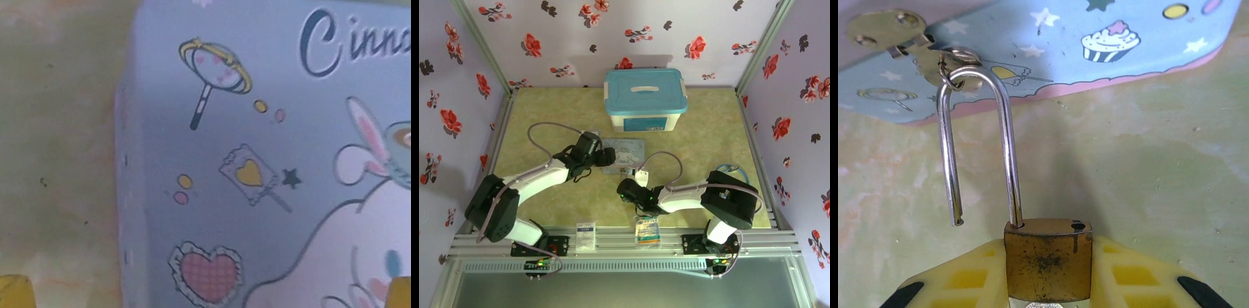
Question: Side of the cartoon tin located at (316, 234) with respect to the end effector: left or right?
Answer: Right.

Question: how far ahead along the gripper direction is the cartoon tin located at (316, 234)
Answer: 2.4 cm.

